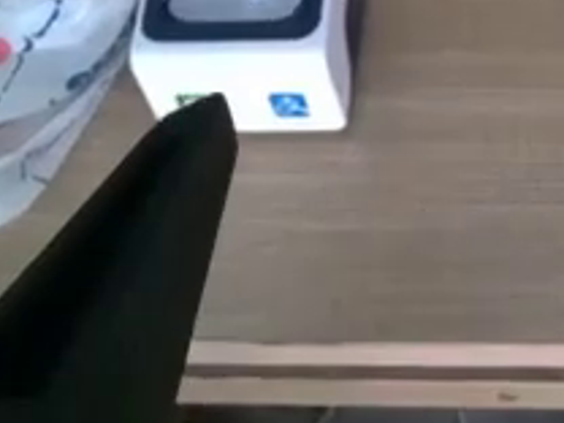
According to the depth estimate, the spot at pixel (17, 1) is 43.6 centimeters from the camera.
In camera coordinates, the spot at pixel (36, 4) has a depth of 43.8 centimeters.
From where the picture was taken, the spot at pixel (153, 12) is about 45.0 centimeters away.
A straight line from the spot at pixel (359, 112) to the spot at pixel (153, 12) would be 11.0 centimeters long.
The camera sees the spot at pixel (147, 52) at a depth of 44.2 centimeters.
